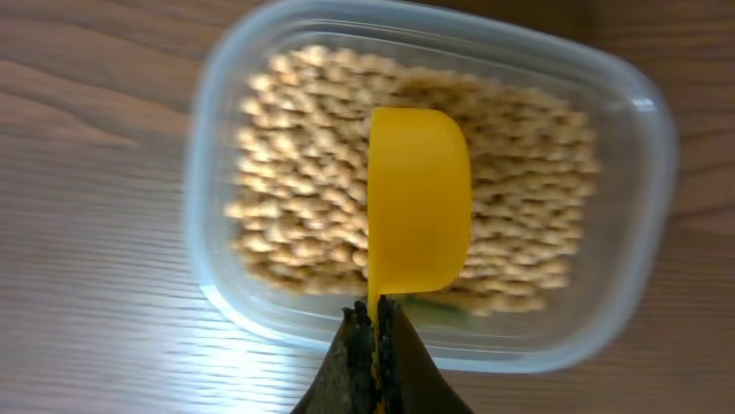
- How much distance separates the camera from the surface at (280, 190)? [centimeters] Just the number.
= 13.7
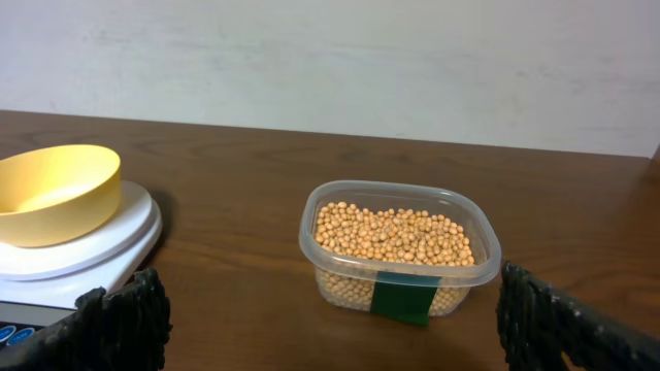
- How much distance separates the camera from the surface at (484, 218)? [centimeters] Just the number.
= 29.4
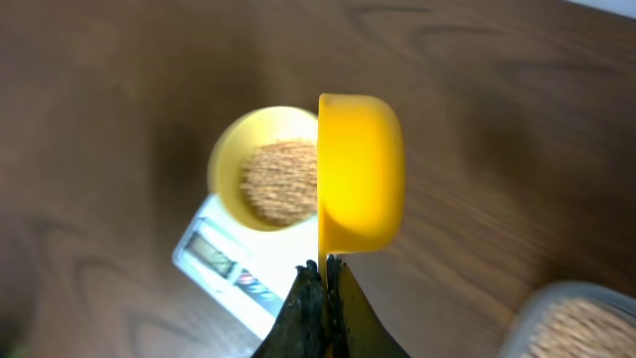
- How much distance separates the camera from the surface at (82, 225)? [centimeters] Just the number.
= 42.7
